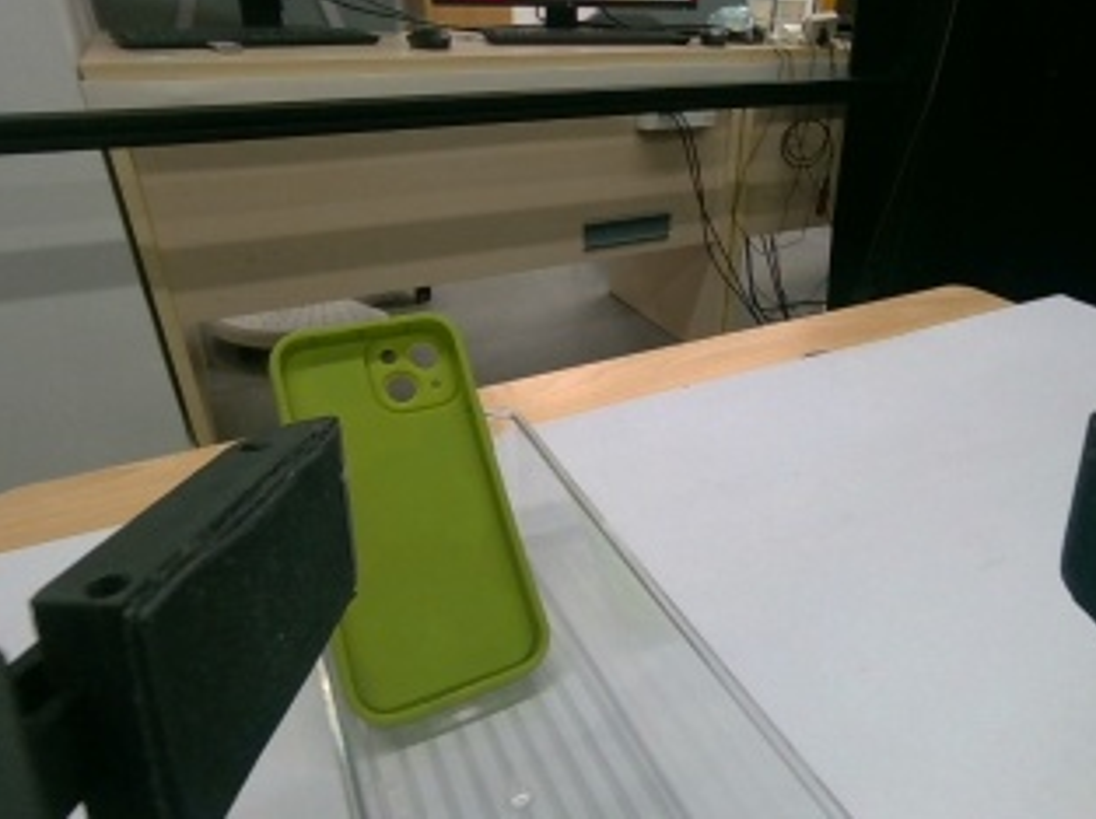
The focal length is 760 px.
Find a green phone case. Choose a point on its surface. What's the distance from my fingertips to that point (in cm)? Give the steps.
Where the fingertips would meet: at (690, 447), depth ≈ 11.4 cm
Green phone case: at (439, 635), depth ≈ 28.3 cm
Ahead = object depth - fingertip depth = 28.3 - 11.4 = 16.9 cm
Right of the fingertips ≈ -7.9 cm
Down from the fingertips ≈ 8.1 cm
Total distance = √(ahead² + right² + down²) = √(16.9² + (-7.9)² + 8.1²) = 20.3 cm
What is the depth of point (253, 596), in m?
0.07
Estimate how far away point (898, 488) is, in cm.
40.9
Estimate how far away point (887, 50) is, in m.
1.41
